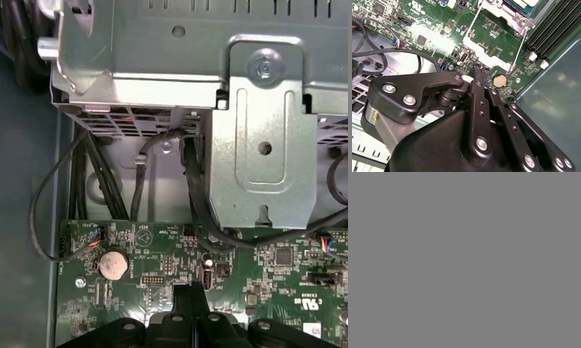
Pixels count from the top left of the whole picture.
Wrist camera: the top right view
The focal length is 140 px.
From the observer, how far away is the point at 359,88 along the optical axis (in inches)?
7.14

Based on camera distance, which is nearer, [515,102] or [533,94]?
[533,94]

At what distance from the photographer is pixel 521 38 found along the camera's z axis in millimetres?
181

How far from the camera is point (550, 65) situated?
191 millimetres

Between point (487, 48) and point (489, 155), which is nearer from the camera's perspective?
point (489, 155)

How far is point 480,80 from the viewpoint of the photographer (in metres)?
0.135

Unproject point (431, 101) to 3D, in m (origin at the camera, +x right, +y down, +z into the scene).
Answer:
(-0.025, 0.012, 0.105)

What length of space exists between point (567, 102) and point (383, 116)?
16.7 cm

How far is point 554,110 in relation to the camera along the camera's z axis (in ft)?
0.517

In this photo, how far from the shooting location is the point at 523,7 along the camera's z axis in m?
0.156

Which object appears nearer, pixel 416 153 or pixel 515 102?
pixel 416 153

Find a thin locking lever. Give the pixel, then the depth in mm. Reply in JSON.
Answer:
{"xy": [518, 51], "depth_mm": 184}

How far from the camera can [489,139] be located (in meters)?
0.068

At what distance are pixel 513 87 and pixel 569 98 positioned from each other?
7.9cm

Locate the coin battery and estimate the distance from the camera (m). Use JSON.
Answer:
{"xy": [499, 81], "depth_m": 0.207}

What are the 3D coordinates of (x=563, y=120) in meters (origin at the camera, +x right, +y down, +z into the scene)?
(0.102, 0.036, 0.146)

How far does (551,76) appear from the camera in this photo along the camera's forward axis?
18.4cm

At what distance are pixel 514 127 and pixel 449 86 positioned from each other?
52 mm

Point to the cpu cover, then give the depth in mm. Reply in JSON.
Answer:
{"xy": [517, 16], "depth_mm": 163}

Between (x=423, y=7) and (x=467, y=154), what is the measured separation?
169 mm
